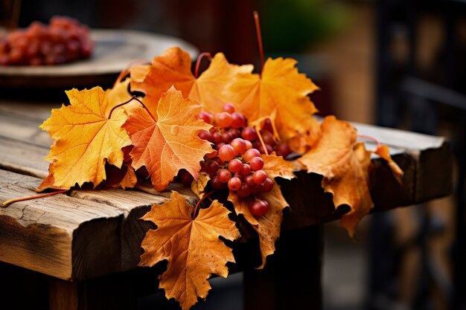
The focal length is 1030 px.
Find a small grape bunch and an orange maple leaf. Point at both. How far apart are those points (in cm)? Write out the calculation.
Small grape bunch: pixel (239, 155), depth ≈ 99.7 cm
Orange maple leaf: pixel (342, 169), depth ≈ 104.9 cm
Difference in the image plane ≈ 10.7 cm
Depth difference = 104.9 − 99.7 = 5.2 cm
Total distance = √(difference in the image plane² + depth difference²) = √(10.7² + 5.2²) = 11.9 cm
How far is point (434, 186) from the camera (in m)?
1.167
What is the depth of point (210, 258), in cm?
94.0
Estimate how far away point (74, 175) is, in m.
0.967
